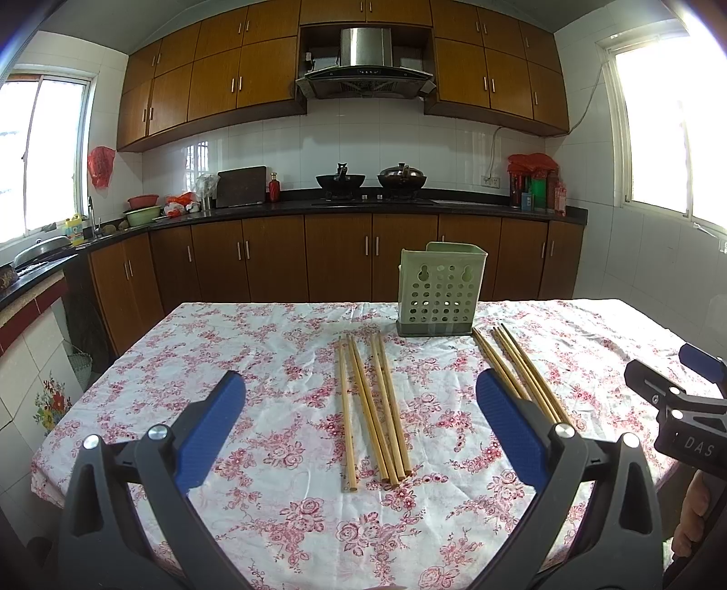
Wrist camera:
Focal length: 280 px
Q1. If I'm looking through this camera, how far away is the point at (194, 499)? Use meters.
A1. approximately 0.17 m

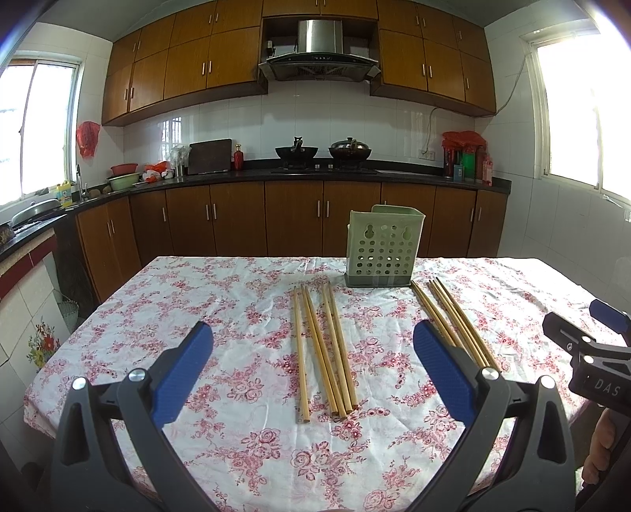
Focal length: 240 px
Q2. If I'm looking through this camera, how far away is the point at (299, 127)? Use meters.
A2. approximately 1.88 m

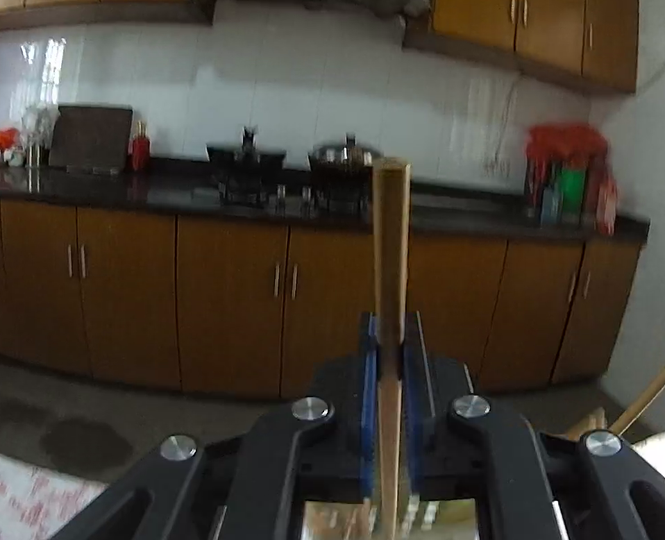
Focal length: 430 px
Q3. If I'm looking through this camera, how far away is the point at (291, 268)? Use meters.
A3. approximately 1.44 m

